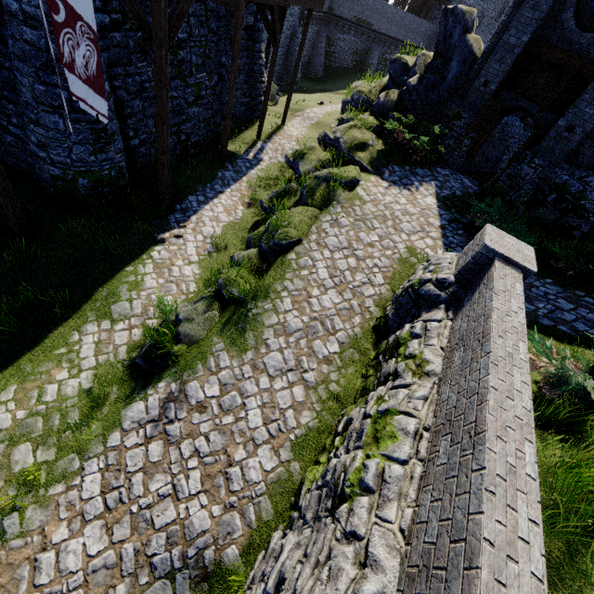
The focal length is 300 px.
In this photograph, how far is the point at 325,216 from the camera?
9234mm

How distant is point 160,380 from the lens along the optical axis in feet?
19.7

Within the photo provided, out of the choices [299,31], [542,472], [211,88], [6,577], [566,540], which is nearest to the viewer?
[566,540]

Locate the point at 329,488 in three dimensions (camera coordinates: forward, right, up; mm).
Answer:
(4074, 452, -2629)

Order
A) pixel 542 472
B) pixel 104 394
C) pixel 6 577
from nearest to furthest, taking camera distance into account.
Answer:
pixel 542 472 < pixel 6 577 < pixel 104 394

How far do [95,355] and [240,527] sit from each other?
455 cm

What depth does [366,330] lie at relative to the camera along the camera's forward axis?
7.30 m

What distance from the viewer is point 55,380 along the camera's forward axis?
234 inches

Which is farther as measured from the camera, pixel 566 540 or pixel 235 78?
pixel 235 78

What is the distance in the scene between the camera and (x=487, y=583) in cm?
202

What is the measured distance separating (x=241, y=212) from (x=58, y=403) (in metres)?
8.08

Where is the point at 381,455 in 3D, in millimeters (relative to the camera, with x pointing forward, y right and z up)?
(3715, 1062, -1979)

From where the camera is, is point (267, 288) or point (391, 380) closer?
point (391, 380)

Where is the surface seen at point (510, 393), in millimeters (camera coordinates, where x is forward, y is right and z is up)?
(3250, 2331, -1051)

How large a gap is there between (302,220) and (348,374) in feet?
15.6

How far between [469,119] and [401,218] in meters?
6.41

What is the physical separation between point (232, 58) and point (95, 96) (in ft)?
19.2

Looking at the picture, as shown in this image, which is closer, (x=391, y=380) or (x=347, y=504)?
(x=347, y=504)

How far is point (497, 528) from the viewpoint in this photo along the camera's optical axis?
2275 millimetres

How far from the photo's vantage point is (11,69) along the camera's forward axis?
7652mm

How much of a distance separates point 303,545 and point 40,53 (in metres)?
11.3

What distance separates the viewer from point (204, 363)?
619 centimetres

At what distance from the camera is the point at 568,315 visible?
21.7 feet
